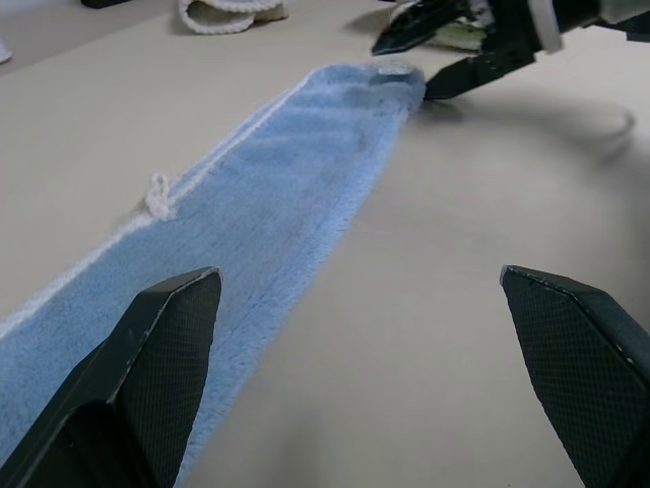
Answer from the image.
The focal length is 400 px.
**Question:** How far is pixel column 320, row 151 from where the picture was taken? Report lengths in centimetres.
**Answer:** 27 cm

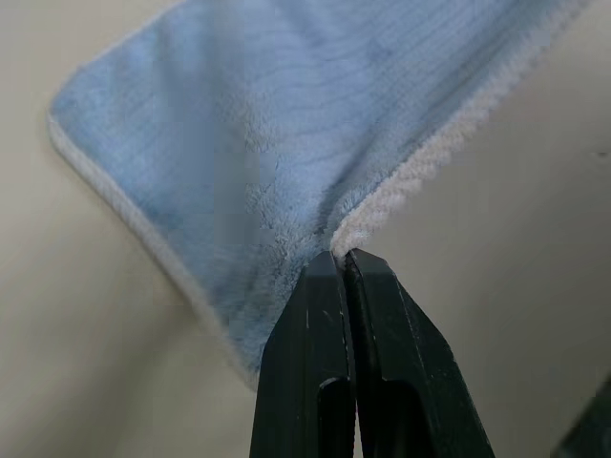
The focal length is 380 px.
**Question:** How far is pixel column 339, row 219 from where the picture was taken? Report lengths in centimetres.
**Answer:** 9 cm

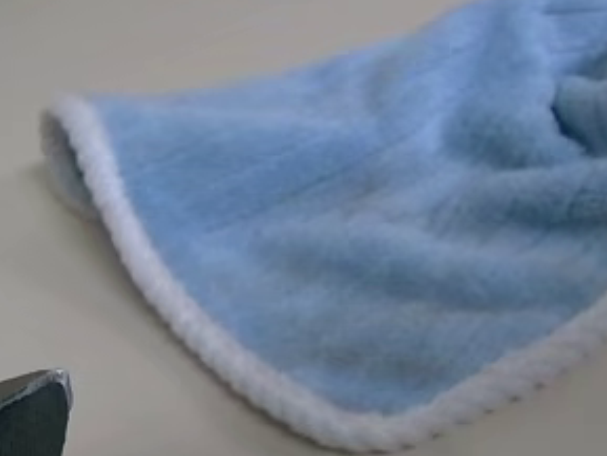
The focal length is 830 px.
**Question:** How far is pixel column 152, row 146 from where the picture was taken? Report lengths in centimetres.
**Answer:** 25 cm

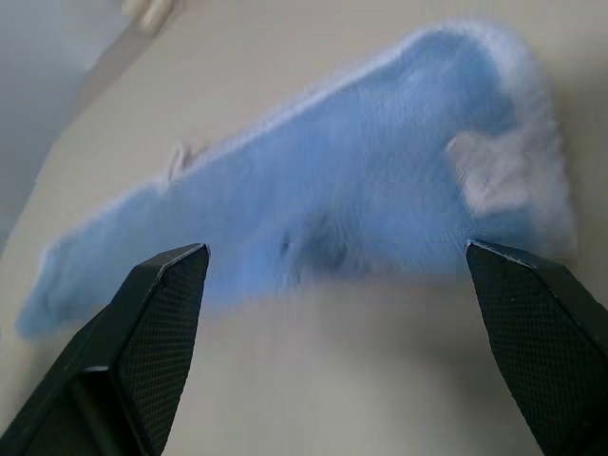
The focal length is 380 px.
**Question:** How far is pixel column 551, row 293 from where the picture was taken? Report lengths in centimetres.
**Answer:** 7 cm

